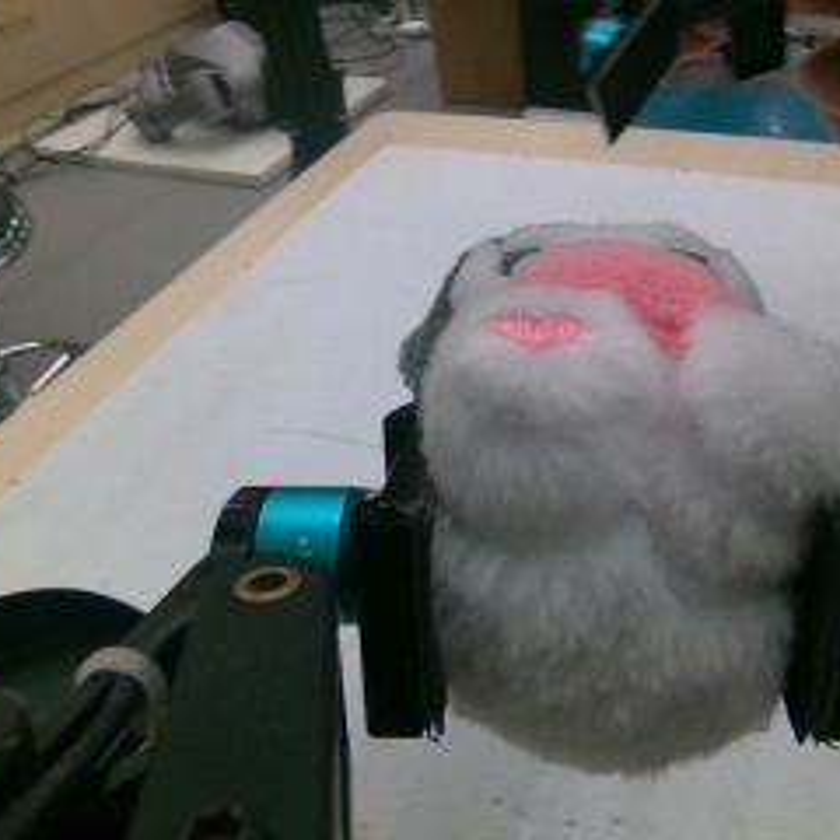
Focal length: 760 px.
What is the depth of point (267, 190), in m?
2.05
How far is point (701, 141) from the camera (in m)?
0.62
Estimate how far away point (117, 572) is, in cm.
33.1
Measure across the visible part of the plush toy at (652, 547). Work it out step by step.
Physical size ≈ 6.7 cm
Edge pixels: (610, 227), (680, 758)
Apparent size = √((680 − 610)² + (758 − 227)²) = 536 px
